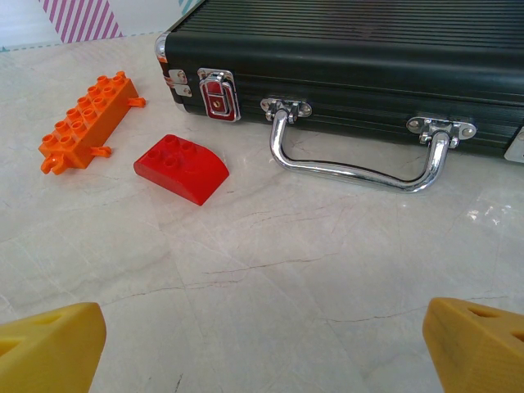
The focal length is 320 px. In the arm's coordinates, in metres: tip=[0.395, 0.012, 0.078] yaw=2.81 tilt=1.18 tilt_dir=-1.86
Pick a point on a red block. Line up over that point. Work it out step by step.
Red block: pixel (182, 167)
Spot straight below the gripper: (279, 373)
Offset right in the picture ≈ -0.057 m
Offset up in the picture ≈ 0.119 m
Picture right, in the arm's axes = (cos(yaw), sin(yaw)) = (cos(2.81), sin(2.81)) = (-0.946, 0.326)
Picture up, in the arm's axes = (-sin(yaw), cos(yaw)) = (-0.326, -0.946)
Move = offset right × picture right + offset up × picture up = -0.057 × (-0.946, 0.326) + 0.119 × (-0.326, -0.946) = (0.015, -0.131) m
New position = tip + move = (0.395, 0.012) + (0.015, -0.131) = (0.410, -0.119) m
Length of the move = √(0.015² + (-0.131)²) = 0.132 m
Lined up before the move (within 0.02 m)? 0.132 ≥ 0.02, so no
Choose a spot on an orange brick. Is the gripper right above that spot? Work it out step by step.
Orange brick: pixel (86, 121)
Spot straight below the gripper: (279, 373)
Offset right in the picture ≈ -0.143 m
Offset up in the picture ≈ 0.177 m
Picture right, in the arm's axes = (cos(yaw), sin(yaw)) = (cos(2.81), sin(2.81)) = (-0.946, 0.326)
Picture up, in the arm's axes = (-sin(yaw), cos(yaw)) = (-0.326, -0.946)
Move = offset right × picture right + offset up × picture up = -0.143 × (-0.946, 0.326) + 0.177 × (-0.326, -0.946) = (0.078, -0.214) m
New position = tip + move = (0.395, 0.012) + (0.078, -0.214) = (0.473, -0.202) m
Length of the move = √(0.078² + (-0.214)²) = 0.228 m
Lined up (within 0.02 m)? 0.228 ≥ 0.02, so no
